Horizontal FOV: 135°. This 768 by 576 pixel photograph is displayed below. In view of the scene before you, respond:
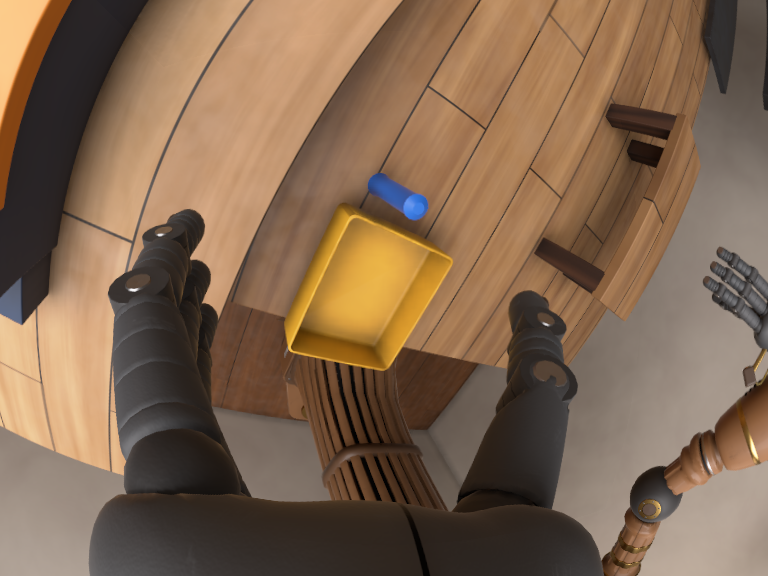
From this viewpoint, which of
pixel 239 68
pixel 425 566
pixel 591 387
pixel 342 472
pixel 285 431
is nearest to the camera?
pixel 425 566

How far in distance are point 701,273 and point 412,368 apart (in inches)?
57.97

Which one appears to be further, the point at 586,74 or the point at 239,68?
the point at 586,74

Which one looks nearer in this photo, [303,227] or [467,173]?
[303,227]

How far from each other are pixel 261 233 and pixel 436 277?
194 mm

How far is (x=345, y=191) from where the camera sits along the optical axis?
0.321 meters

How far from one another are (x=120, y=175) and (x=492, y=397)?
1.847 metres

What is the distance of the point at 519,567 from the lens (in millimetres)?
26

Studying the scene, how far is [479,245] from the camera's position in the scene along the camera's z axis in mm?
414

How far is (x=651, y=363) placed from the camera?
3.347 feet

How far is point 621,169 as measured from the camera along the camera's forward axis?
0.448 metres

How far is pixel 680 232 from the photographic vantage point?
3.324 ft

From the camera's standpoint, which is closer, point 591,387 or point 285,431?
point 591,387

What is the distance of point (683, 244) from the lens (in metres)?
0.994

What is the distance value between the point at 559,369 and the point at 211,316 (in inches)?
5.52

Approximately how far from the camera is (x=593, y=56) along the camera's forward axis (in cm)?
32.5

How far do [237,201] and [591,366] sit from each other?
5.083ft

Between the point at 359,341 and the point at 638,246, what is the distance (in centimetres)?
38.9

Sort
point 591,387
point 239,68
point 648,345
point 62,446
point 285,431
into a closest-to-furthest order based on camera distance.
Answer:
point 239,68 < point 62,446 < point 648,345 < point 591,387 < point 285,431

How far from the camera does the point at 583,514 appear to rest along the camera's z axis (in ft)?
3.325

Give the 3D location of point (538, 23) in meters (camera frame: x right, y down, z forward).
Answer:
(0.194, -0.332, 0.283)

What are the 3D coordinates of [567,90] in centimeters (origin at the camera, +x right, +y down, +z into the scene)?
(25.2, -27.1, 34.2)

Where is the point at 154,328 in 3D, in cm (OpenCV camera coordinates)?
(-4.6, 0.8, 5.4)
